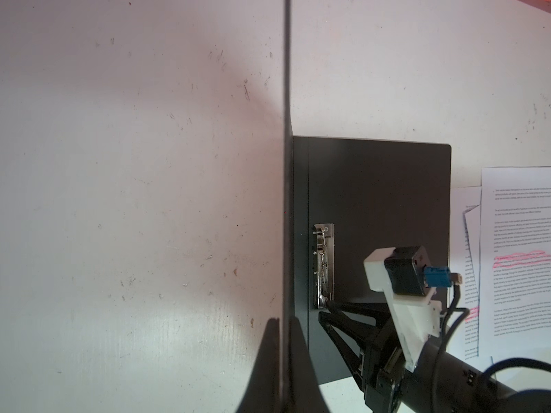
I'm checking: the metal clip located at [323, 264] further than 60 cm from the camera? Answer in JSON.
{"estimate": false}
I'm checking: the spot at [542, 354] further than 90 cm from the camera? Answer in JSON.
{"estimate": false}
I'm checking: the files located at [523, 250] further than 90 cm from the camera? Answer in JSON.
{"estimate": false}
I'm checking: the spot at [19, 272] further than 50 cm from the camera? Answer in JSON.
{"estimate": false}
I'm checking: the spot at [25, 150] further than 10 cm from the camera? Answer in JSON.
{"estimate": true}
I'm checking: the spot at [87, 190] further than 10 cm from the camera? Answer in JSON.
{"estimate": true}
